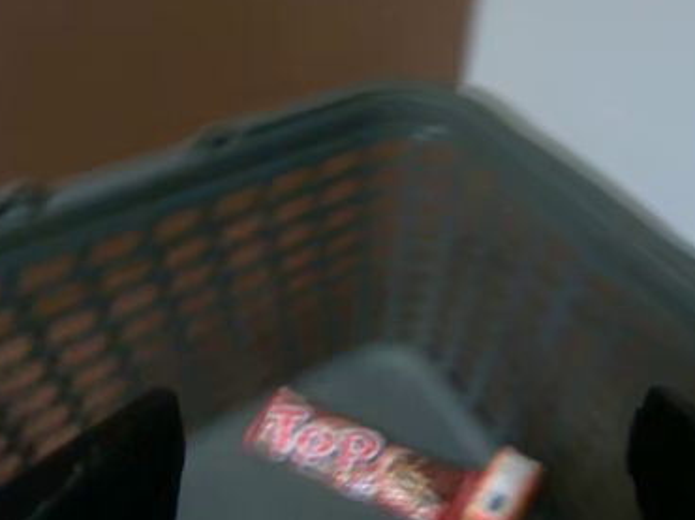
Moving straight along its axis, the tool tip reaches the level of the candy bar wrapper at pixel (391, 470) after 9.8 in.
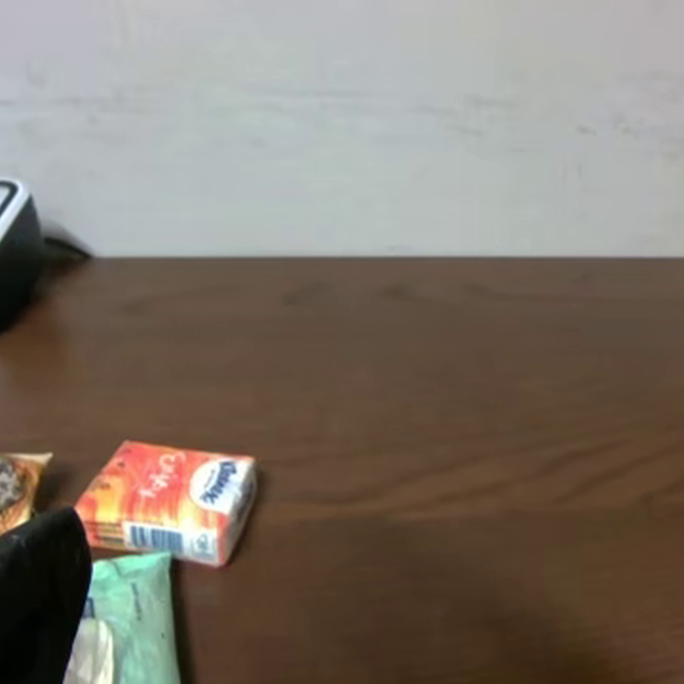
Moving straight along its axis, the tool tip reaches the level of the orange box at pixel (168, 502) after 6.3 in.
